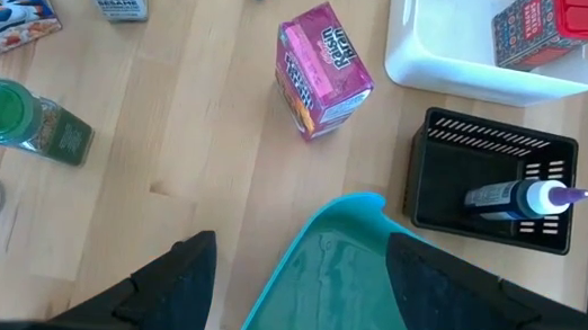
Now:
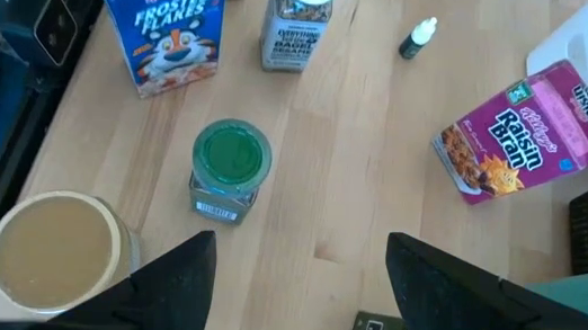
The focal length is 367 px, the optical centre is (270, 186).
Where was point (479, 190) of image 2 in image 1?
[303, 129]
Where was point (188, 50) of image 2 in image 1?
[8, 10]
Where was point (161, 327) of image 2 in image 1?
on the gripper
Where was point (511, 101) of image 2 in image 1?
[284, 45]
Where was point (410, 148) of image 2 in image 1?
[252, 89]
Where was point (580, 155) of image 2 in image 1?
[321, 96]
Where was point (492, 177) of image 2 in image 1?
[303, 116]
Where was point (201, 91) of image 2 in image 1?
[49, 46]
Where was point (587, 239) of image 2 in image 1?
[412, 171]
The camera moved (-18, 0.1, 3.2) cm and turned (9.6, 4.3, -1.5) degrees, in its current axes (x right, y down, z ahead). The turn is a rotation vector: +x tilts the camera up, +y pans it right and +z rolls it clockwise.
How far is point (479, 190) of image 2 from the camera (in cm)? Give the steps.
Match in image 1: (303, 129)
Lens distortion: small
With the camera's turn undone = (303, 129) rotated by (-9.6, -4.3, 1.5) degrees = (276, 192)
Disparity in x = 276 - 479 = -203 px
Pixels from centre = 276 - 270 = 6 px
Depth = (focal length * move right - pixels from centre * move ahead) / disparity = (367 * (-18) - 6 * 3.2) / (-203) = (-6606 - 19.2) / (-203) = -6625.2 / (-203) = 32.6 cm
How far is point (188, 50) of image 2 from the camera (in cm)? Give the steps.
Match in image 1: (8, 10)
Lens distortion: small
With the camera's turn undone = (8, 10) rotated by (-9.6, -4.3, 1.5) degrees = (-13, 66)
Disparity in x = -13 - 188 = -201 px
Pixels from centre = -13 - 270 = -283 px
Depth = (focal length * move right - pixels from centre * move ahead) / disparity = (367 * (-18) - (-283) * 3.2) / (-201) = (-6606 - (-905.6)) / (-201) = -5700.4 / (-201) = 28.4 cm
